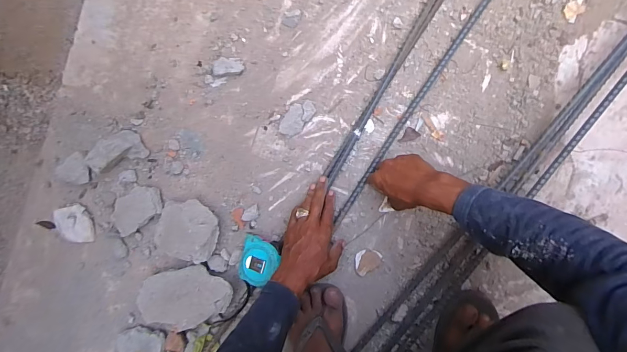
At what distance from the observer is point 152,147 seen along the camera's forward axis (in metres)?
0.677

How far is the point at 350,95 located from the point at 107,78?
18.17 inches

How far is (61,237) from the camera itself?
2.340 ft

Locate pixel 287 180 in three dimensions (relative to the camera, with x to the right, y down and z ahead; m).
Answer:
(-0.047, 0.008, 0.655)

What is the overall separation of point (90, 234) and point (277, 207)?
37.5 centimetres

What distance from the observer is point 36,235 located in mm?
724

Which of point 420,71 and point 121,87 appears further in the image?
point 121,87

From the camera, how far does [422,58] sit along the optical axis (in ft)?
2.016

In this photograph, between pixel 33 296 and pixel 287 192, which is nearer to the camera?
pixel 287 192

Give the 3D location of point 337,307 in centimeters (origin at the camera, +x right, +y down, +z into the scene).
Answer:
(4.1, 22.5, 62.1)

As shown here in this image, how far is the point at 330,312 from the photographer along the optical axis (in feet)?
2.059

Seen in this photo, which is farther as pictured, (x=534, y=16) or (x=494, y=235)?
(x=534, y=16)

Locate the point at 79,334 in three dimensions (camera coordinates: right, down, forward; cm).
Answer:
(-47.4, 32.2, 73.8)

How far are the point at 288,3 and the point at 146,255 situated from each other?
53.7 centimetres

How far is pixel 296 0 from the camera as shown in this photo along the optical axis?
2.088 feet

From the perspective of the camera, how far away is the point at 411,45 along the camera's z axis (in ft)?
1.983

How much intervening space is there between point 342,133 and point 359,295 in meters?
0.291

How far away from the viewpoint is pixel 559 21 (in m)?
0.583

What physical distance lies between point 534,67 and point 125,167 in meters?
0.736

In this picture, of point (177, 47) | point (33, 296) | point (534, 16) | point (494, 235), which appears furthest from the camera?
point (33, 296)

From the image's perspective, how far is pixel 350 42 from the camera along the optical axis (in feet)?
2.066

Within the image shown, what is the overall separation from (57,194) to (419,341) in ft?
2.425

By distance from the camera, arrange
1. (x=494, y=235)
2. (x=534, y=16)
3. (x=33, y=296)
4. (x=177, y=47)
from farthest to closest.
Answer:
1. (x=33, y=296)
2. (x=177, y=47)
3. (x=534, y=16)
4. (x=494, y=235)
